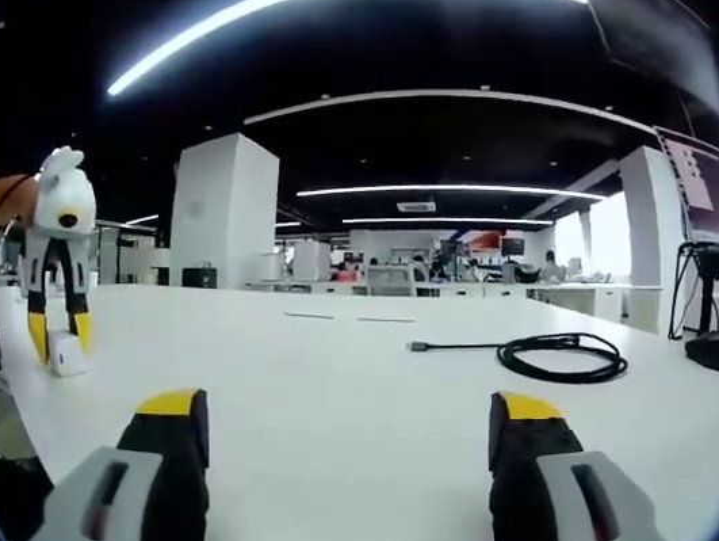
The distance from the camera to the spot at (312, 178) is 501 cm.
The distance from the camera to the spot at (492, 86) is 230 cm.
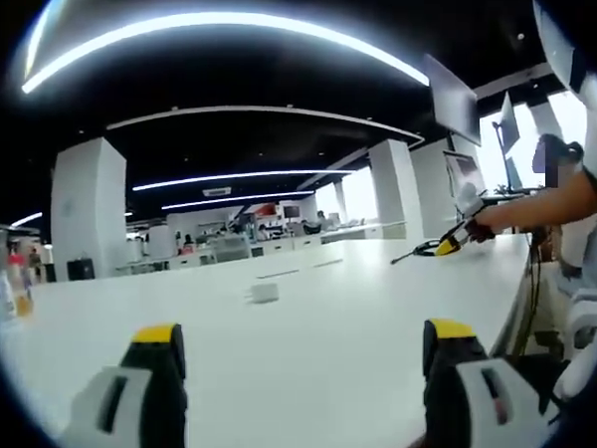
The distance from the camera to the spot at (346, 211) is 589 cm.
The distance from the camera to the spot at (428, 111) is 314 cm.
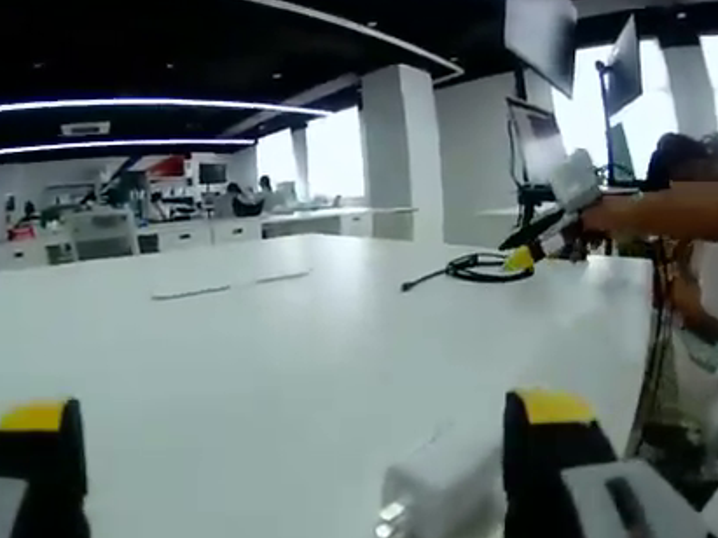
The distance from the camera to the spot at (526, 285) is 53 cm.
The distance from the camera to the spot at (481, 275) is 57 cm.
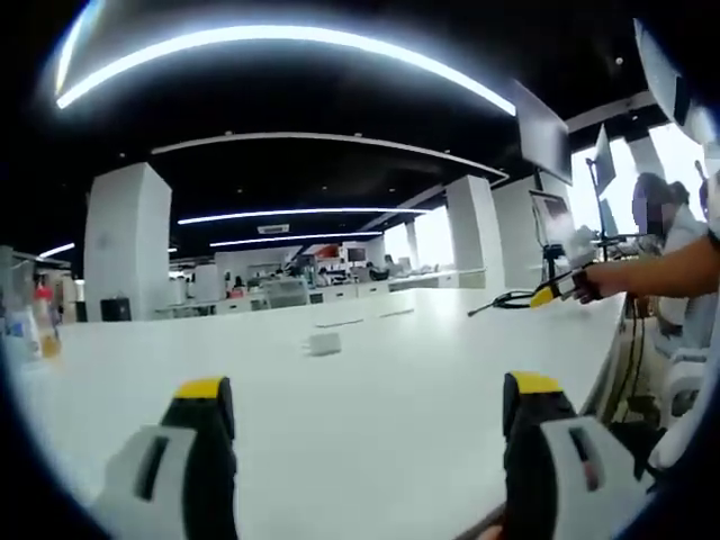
The distance from the camera to the spot at (251, 453) is 13 cm.
The distance from the camera to the spot at (408, 263) is 616 cm.
